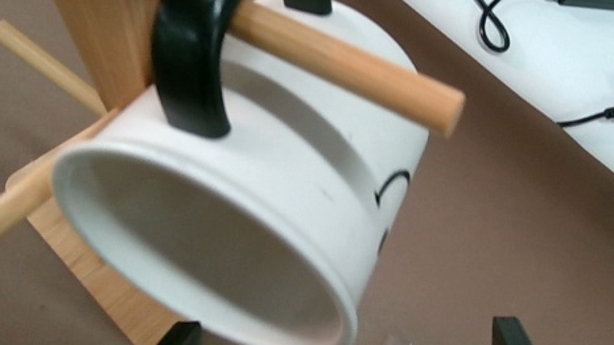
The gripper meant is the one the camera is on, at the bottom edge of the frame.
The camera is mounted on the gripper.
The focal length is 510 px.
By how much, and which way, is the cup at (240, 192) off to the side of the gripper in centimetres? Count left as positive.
+2.0
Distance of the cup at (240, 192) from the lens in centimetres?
11.1
